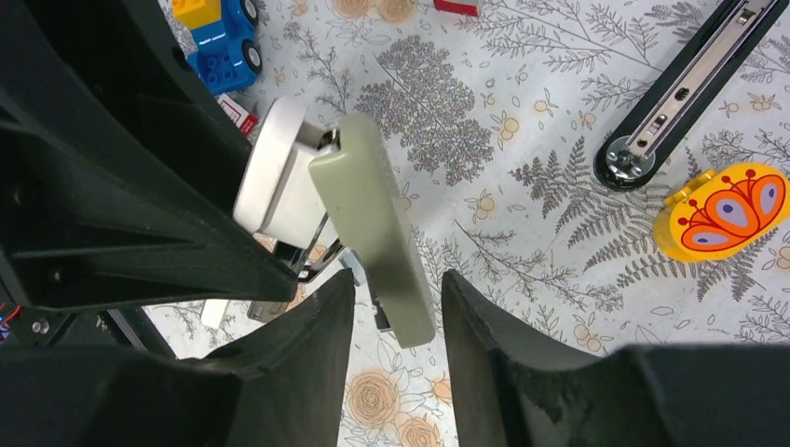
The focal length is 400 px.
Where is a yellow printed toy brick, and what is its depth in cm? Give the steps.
Pixel: (730, 205)
Edge pixels: (698, 177), (744, 246)
Span in the image = sqrt((744 - 698)^2 + (246 - 177)^2) = 83 px
Physical span: about 4.4 cm
Distance = focal length * physical span / span in the image = 400 * 4.4 / 83 = 21.2 cm
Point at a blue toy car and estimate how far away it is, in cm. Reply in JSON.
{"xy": [225, 62], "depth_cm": 34.6}
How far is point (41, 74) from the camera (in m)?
0.09
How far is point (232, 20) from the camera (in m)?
0.34
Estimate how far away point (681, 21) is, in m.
0.27
